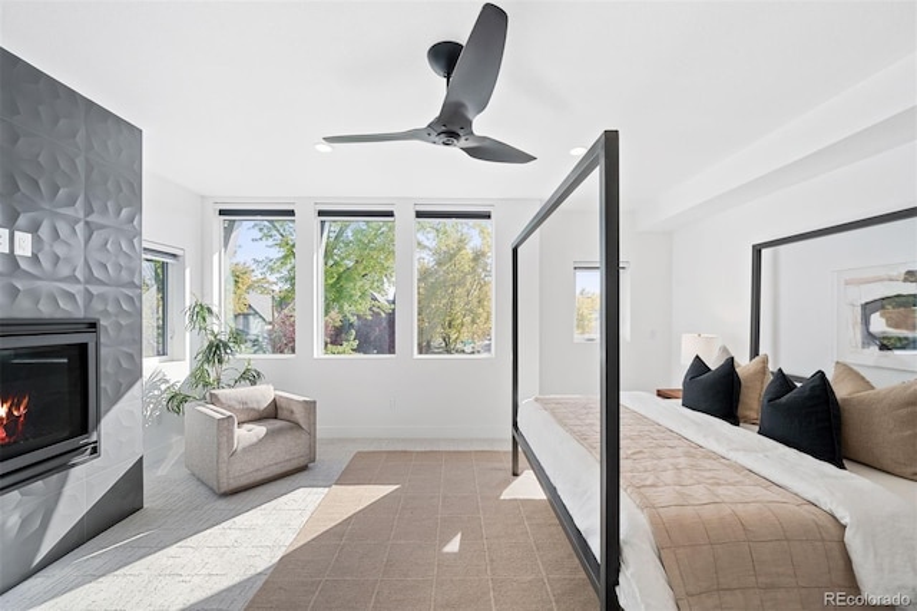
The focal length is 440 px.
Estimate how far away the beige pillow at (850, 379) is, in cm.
232.3
